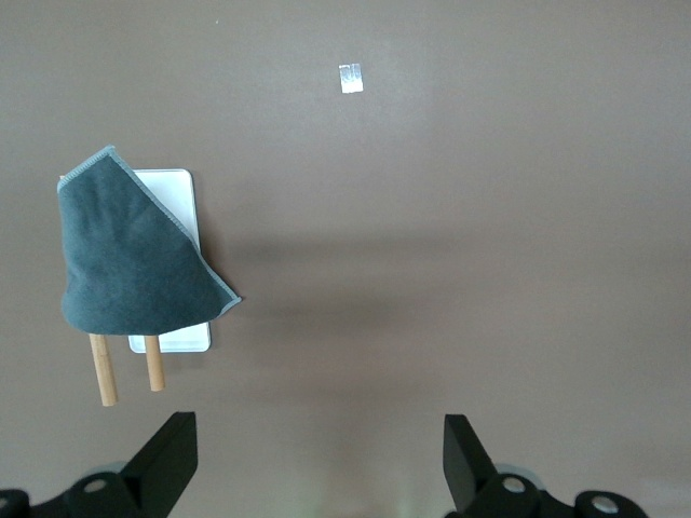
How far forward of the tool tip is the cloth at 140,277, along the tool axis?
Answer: 26.6 cm
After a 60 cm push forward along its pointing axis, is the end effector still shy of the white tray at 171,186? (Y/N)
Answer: N
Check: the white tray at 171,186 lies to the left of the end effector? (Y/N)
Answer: Y
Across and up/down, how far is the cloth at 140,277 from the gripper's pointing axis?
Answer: 20.3 cm to the left, 2.4 cm up
